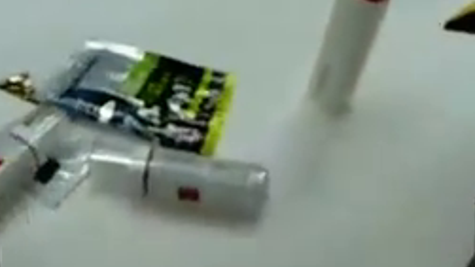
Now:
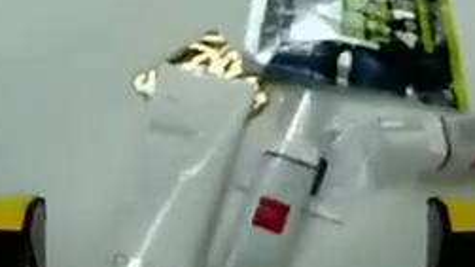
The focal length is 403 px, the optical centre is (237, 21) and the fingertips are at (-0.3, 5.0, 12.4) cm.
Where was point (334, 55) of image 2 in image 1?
[102, 102]
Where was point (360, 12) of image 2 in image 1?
[142, 80]
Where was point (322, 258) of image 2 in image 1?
[29, 225]
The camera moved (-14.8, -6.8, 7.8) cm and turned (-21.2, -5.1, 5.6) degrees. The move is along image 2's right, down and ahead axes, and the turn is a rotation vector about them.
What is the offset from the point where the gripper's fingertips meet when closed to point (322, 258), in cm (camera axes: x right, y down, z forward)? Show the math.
In image 1: (29, 225)
Lens distortion: too large to triangulate
Depth by eye ≈ 18.1 cm
Right of the camera ≈ 4.4 cm
Down from the camera ≈ 12.4 cm
Offset = (right, down, depth) − fingertips = (4.4, 12.4, 18.1) − (-0.3, 5.0, 12.4) = (4.7, 7.4, 5.7) cm
Between the fingers? no
